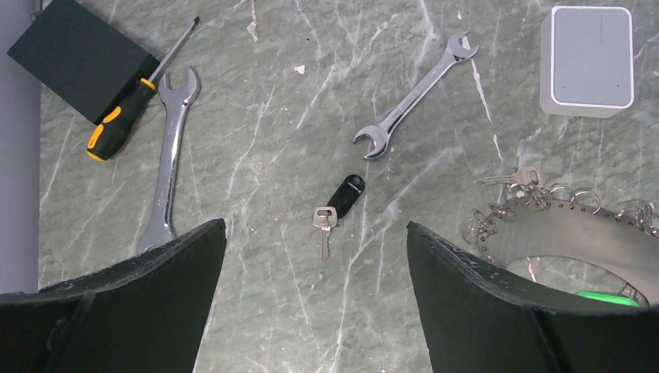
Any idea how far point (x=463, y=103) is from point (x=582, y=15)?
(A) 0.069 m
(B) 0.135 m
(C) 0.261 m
(B) 0.135 m
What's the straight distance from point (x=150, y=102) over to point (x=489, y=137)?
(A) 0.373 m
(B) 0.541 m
(A) 0.373 m
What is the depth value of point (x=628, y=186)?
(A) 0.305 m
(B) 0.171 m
(A) 0.305 m
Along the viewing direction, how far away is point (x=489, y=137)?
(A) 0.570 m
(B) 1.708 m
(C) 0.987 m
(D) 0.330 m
(D) 0.330 m
